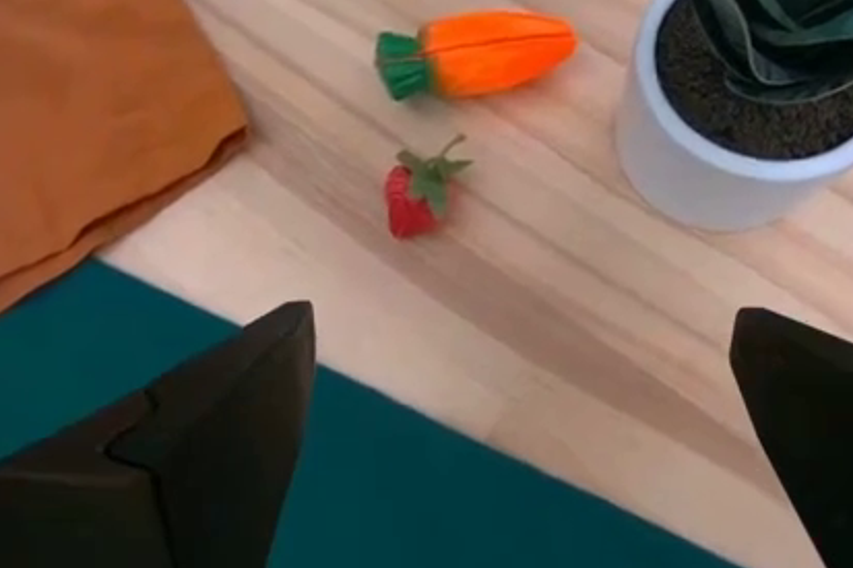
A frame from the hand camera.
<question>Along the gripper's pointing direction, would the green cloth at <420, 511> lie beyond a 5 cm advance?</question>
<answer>yes</answer>
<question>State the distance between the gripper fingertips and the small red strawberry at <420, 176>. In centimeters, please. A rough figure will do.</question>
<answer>~19 cm</answer>
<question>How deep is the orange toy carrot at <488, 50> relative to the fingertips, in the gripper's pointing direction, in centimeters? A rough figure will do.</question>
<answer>~22 cm</answer>
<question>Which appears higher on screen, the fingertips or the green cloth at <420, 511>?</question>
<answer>the fingertips</answer>
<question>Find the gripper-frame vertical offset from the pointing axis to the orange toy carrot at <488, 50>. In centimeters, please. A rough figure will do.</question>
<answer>2 cm up</answer>
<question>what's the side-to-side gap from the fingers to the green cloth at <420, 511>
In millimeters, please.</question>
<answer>25 mm left</answer>
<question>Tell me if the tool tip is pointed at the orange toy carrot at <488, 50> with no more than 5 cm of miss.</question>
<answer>yes</answer>
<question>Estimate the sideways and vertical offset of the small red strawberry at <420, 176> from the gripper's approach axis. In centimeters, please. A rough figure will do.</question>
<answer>3 cm left and 3 cm down</answer>
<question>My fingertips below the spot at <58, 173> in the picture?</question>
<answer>yes</answer>
